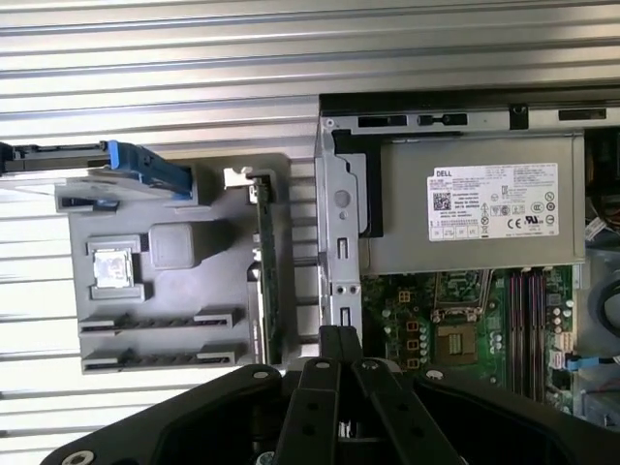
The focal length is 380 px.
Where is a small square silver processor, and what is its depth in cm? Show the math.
Pixel: (112, 262)
Opposite edges: (113, 249), (113, 288)
Span in the image = 288 - 249 = 39 px
Real span ≈ 3.7 cm
Depth = focal length × real span / span in the image = 380 × 3.7 / 39 = 36.1 cm
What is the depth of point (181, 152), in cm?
37.1
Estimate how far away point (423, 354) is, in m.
0.372
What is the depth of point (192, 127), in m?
0.370
